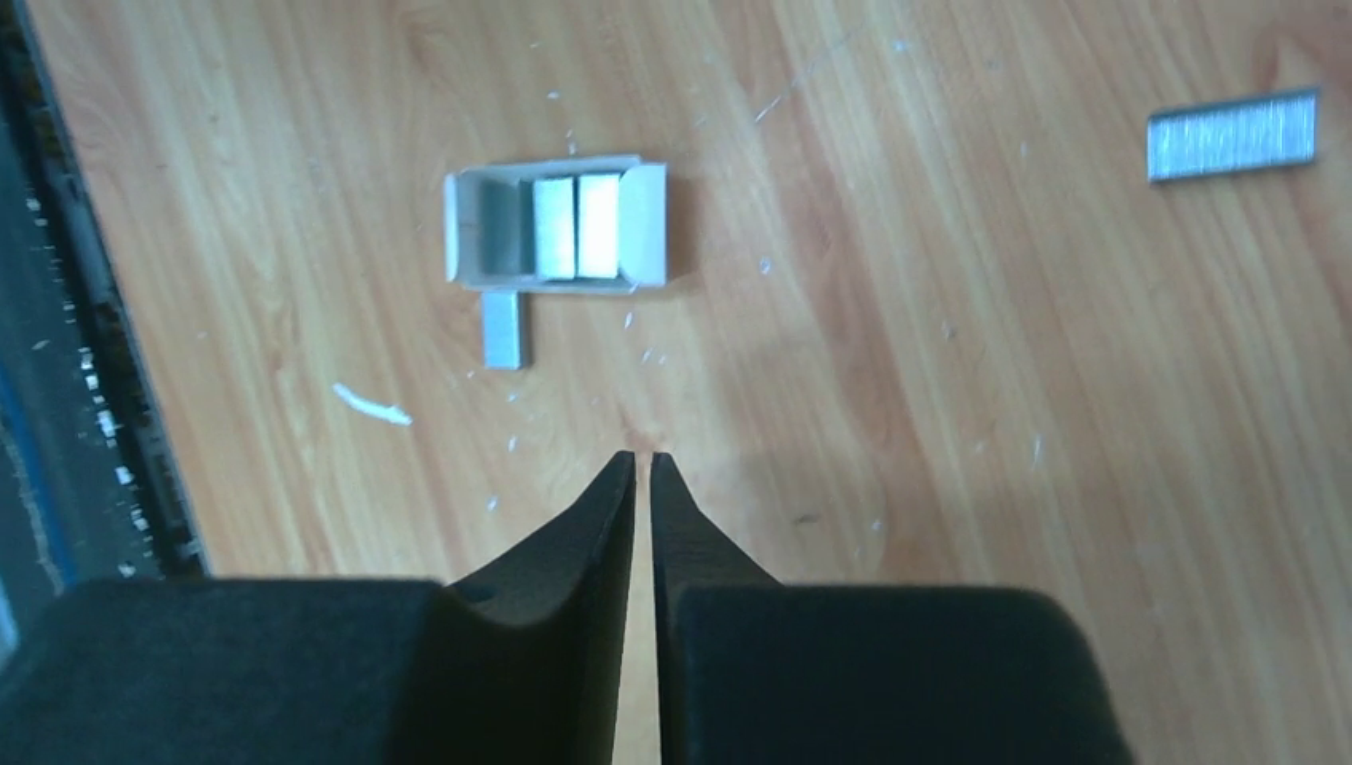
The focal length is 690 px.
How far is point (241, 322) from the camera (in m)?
0.247
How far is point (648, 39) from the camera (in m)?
0.174
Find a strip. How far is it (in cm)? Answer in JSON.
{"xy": [1250, 134], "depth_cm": 12.7}
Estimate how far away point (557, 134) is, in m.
0.188
